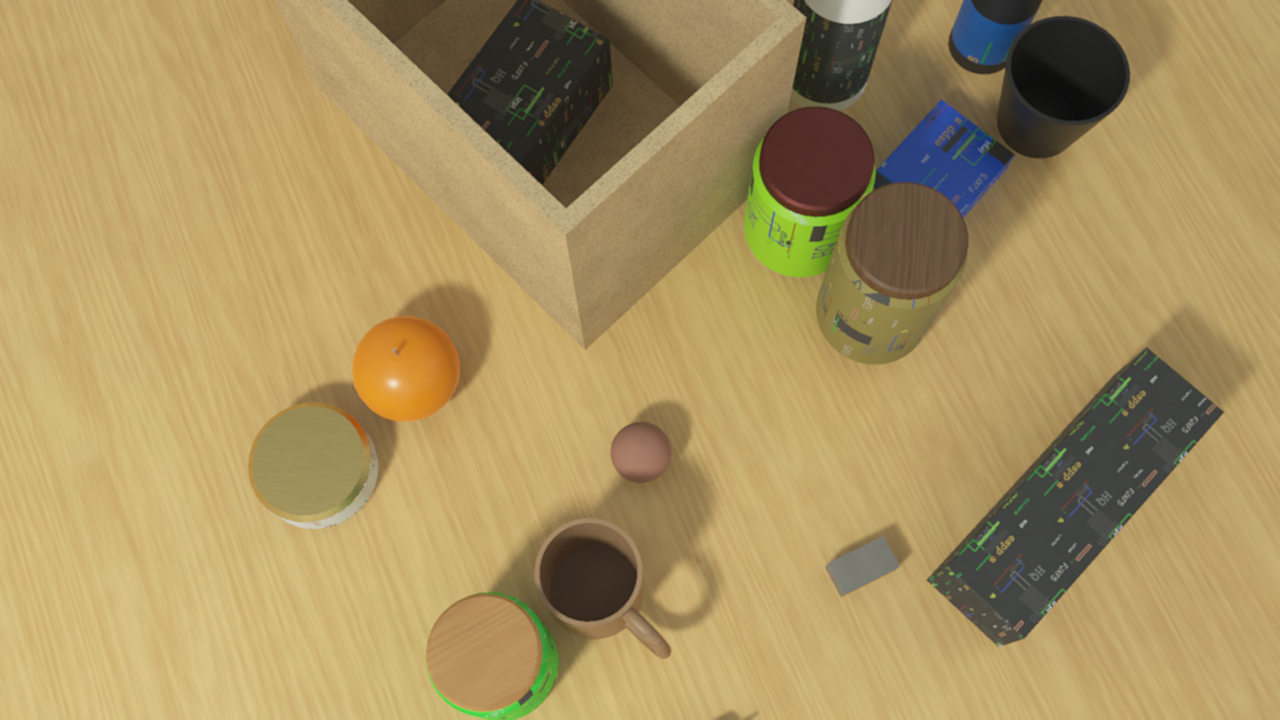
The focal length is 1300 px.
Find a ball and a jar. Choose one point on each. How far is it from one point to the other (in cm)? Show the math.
Ball: at (641, 452), depth ~ 88.8 cm
Jar: at (891, 272), depth ~ 81.0 cm
Offset in the image plane ~ 19.5 cm
Depth offset = 88.8 - 81.0 = 7.8 cm
Total distance = sqrt(offset in the image plane**2 + depth offset**2) = sqrt(19.5**2 + 7.8**2) = 21.0 cm
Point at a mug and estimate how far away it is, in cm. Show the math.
Pixel: (595, 583)
Edges: (550, 612), (642, 582)
Apparent size = sqrt((642 - 550)**2 + (612 - 582)**2) = 97 px
Real size ~ 6.7 cm
Distance from the camera = focal length * real size / apparent size = 1300 * 6.7 / 97 = 89.8 cm
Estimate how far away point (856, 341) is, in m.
0.905
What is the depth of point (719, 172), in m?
0.882
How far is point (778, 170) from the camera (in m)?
0.860
